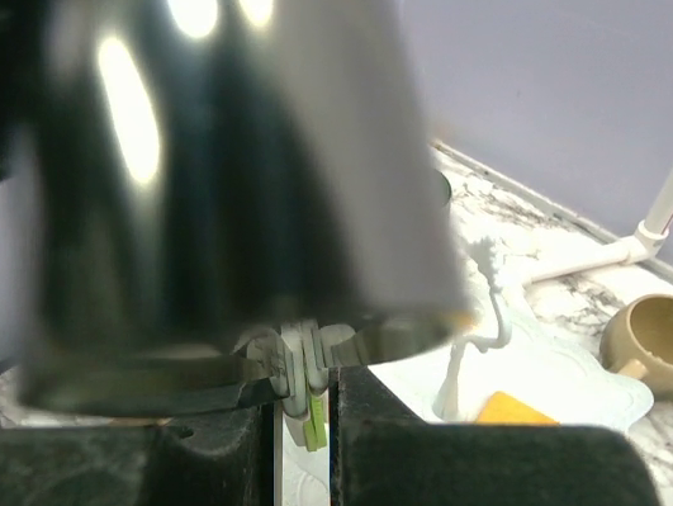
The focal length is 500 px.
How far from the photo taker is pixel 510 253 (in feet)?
2.144

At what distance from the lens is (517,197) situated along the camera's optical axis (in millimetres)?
728

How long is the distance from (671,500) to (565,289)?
24.7 cm

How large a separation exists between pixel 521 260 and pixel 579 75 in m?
0.231

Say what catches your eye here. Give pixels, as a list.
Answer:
- yellow cake slice [515,408]

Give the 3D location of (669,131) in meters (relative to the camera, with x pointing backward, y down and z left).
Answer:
(-0.540, -0.132, -0.362)

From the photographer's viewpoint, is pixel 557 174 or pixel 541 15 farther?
pixel 557 174

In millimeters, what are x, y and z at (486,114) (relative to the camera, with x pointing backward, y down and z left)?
(-740, -204, -221)

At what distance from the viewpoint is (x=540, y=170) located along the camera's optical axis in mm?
710

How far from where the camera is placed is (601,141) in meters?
0.613

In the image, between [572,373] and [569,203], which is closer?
[572,373]

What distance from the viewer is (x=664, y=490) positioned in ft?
1.458

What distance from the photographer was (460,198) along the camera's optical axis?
2.406ft

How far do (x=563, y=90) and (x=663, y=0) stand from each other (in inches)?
5.69

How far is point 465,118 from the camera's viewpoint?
2.543 feet

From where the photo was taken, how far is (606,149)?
24.06 inches

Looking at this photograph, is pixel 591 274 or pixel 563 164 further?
pixel 563 164

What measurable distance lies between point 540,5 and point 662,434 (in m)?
0.488
